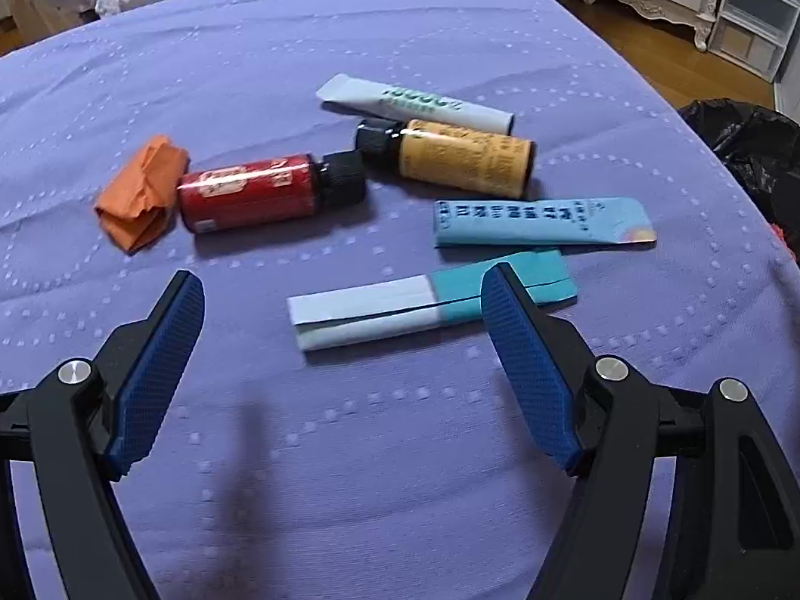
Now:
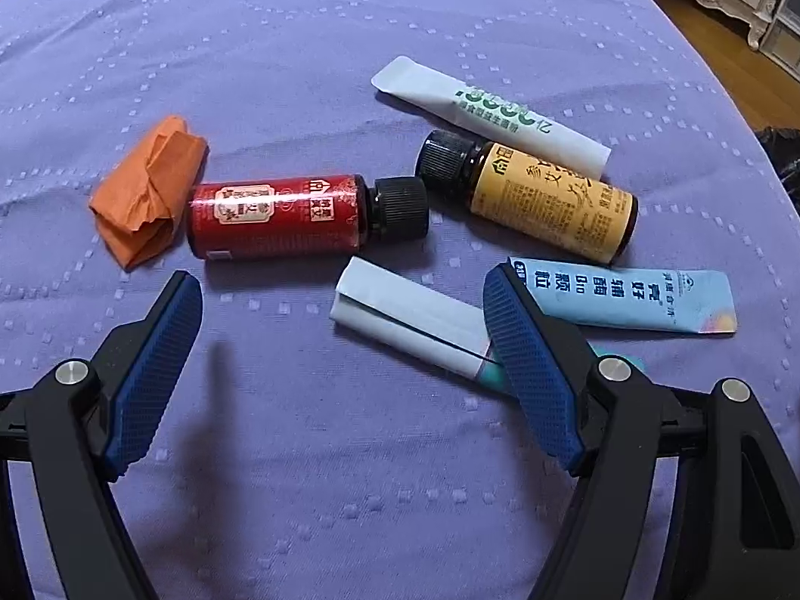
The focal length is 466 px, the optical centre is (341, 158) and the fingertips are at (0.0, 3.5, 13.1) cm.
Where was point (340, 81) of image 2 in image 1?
[292, 99]
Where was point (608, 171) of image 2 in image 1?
[518, 135]
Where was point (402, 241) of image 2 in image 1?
[349, 204]
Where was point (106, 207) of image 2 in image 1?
[110, 204]
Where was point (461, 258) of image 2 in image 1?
[399, 211]
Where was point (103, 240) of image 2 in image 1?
[108, 234]
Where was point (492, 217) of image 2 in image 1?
[419, 176]
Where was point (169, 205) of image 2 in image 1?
[162, 197]
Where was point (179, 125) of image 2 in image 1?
[165, 140]
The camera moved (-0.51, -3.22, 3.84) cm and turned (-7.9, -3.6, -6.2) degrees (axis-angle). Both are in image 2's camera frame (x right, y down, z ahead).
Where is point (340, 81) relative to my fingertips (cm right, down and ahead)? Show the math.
Match in image 1: (292, 99)
Lens distortion: small
Without the rotation = (292, 99) rotated by (7.9, 3.6, 6.2) degrees = (331, 29)
Disparity in y = 29 - 81 = -52 px
Pixels from centre = 29 - 158 = -129 px
Depth = (focal length * move down - pixels from centre * move ahead) / disparity = (466 * (-3.22) - (-129) * 3.84) / (-52) = (-1500.52 - (-495.36)) / (-52) = -1005.16 / (-52) = 19.3 cm
Right of the camera = (x - centre x) * depth / focal length = (340 - 341) * 19.3 / 466 = 0.0 cm
Down from the camera = (y - centre y) * depth / focal length = (81 - 158) * 19.3 / 466 = -3.2 cm
From the fingertips = (right, down, depth) - fingertips = (0.0, -3.2, 19.3) - (0.0, 3.5, 13.1) = (0.0, -6.7, 6.2) cm
Would the fingertips close on that exact spot? no
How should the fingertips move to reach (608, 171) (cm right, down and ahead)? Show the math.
Match in image 1: (518, 135)
Lens distortion: large, but it mostly cancels out here
Without the rotation = (518, 135) rotated by (7.9, 3.6, 6.2) degrees = (560, 90)
Disparity in y = 90 - 171 = -81 px
Pixels from centre = 90 - 158 = -68 px
Depth = (focal length * move down - pixels from centre * move ahead) / disparity = (466 * (-3.22) - (-68) * 3.84) / (-81) = (-1500.52 - (-261.12)) / (-81) = -1239.4 / (-81) = 15.3 cm
Right of the camera: about 9.9 cm
Down from the camera: about 0.5 cm
From the fingertips = (right, down, depth) - fingertips = (9.9, 0.5, 15.3) - (0.0, 3.5, 13.1) = (9.9, -3.0, 2.2) cm
Would the fingertips close on that exact spot? no
